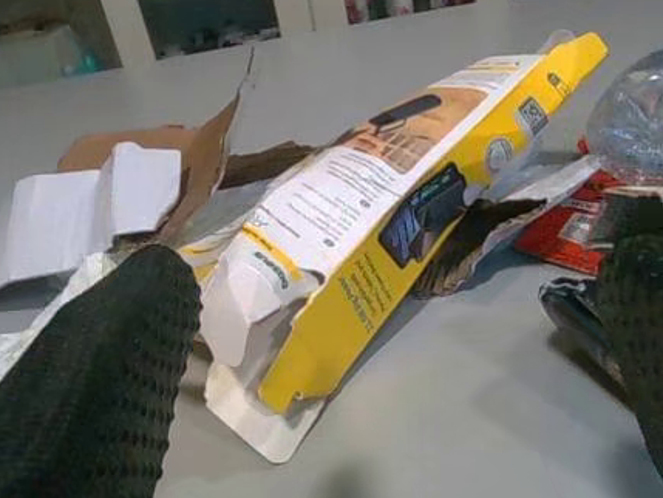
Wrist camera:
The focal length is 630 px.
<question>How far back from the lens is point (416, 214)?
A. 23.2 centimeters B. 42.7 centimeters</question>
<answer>A</answer>
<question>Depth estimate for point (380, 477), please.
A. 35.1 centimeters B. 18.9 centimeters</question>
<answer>B</answer>
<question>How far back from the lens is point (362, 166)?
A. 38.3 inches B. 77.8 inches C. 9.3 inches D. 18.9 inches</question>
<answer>C</answer>
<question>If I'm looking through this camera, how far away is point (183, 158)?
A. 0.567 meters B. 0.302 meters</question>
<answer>B</answer>
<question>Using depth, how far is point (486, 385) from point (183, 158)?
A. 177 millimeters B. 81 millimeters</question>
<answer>A</answer>
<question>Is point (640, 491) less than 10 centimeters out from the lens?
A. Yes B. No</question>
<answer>B</answer>
